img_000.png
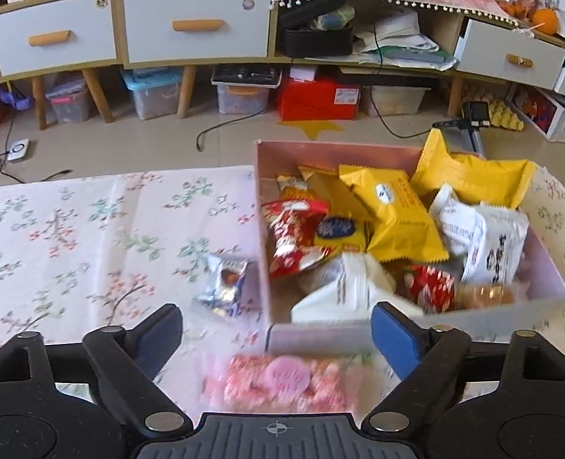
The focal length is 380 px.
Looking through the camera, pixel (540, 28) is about 95.4 cm away.
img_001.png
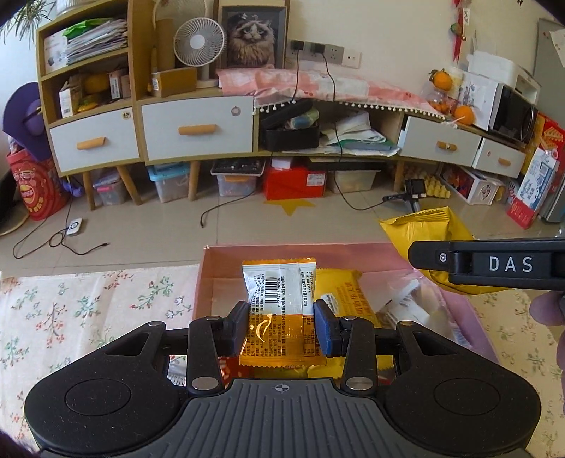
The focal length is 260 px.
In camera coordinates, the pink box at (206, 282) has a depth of 23.1 cm.
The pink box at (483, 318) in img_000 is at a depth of 24.0 cm.
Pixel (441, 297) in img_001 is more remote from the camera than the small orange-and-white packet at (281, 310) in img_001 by 9.5 cm.
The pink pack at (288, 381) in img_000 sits 21.8 cm from the camera.
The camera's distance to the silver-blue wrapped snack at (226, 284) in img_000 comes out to 27.3 cm.
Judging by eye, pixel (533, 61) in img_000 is 96.9 cm from the camera.
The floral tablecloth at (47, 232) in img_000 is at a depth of 31.1 cm.
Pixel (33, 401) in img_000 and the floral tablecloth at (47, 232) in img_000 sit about 31.0 cm from each other.
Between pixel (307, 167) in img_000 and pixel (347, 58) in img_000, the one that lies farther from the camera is pixel (347, 58) in img_000.
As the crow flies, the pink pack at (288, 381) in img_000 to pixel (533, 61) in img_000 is 128.1 cm.
